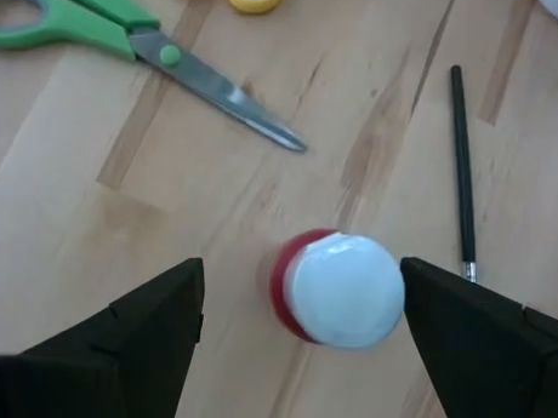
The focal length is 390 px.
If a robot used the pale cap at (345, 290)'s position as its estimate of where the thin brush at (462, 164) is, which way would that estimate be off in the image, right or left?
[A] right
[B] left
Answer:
[B]
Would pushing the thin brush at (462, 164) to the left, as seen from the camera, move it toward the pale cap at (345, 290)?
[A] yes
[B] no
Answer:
[A]
